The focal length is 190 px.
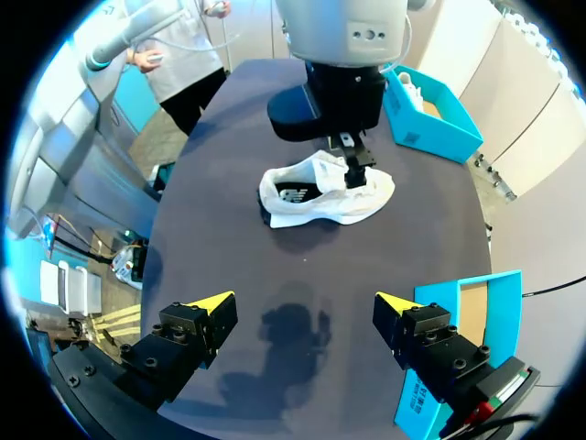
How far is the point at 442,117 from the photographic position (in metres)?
0.570

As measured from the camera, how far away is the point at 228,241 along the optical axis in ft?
1.268

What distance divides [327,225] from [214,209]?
25.8 cm

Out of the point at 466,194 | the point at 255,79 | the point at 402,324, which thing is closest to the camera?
the point at 402,324

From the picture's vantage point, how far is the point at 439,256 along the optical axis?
0.390 m

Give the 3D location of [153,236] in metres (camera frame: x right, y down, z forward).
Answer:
(-0.388, 0.027, 0.379)

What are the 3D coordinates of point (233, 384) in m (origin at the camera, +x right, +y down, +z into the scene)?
(-0.151, 0.334, 0.282)

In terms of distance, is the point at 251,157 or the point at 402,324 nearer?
the point at 402,324

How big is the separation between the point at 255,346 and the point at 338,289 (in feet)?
0.672

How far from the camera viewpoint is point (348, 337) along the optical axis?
330 millimetres

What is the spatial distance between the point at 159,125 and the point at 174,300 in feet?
7.611

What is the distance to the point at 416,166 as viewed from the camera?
47.5 centimetres

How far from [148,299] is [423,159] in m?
0.846

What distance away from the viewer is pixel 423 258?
15.23 inches

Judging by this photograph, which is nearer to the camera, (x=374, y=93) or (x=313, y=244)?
(x=374, y=93)

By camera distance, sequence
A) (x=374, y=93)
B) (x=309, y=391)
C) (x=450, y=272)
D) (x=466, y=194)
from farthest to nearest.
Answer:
(x=466, y=194) → (x=450, y=272) → (x=309, y=391) → (x=374, y=93)

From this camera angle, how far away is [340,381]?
0.295 metres

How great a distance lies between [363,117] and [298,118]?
6.4 cm

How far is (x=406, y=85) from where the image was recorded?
1.543 ft

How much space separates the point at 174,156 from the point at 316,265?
1.745m

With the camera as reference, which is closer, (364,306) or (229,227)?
(364,306)

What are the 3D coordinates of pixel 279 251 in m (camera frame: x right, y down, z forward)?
(-0.052, 0.052, 0.384)

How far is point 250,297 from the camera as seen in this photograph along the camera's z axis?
35.1 cm
